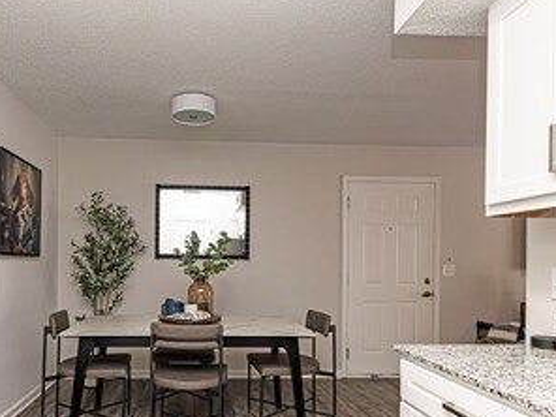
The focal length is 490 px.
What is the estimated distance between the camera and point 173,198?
4.90 metres

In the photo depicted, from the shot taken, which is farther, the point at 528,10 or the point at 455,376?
the point at 528,10

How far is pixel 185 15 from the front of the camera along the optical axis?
8.34 feet

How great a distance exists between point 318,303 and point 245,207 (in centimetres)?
127

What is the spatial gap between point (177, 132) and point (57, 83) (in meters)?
1.43

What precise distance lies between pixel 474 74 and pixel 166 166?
2.81 m

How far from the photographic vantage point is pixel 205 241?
492cm

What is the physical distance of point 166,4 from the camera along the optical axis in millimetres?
2426

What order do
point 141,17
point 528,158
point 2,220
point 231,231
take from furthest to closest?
1. point 231,231
2. point 2,220
3. point 141,17
4. point 528,158

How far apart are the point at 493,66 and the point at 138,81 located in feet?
7.46

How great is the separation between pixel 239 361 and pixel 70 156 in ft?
8.85

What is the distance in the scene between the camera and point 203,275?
138 inches

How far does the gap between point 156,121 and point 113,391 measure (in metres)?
2.46

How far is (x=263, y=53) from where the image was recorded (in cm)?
305

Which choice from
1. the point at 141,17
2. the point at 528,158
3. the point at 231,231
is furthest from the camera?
the point at 231,231

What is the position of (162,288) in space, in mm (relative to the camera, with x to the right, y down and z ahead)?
(-1203, 827, 4781)

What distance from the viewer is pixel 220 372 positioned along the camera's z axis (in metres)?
2.81

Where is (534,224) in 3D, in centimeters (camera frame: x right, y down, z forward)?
(104, 9, 221)

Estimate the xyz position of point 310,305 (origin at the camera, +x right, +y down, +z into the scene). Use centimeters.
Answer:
(31, 104, 513)

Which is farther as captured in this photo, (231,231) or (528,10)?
(231,231)

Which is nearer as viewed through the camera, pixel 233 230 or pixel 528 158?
pixel 528 158

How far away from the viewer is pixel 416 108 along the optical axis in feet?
13.8

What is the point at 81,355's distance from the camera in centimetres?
276
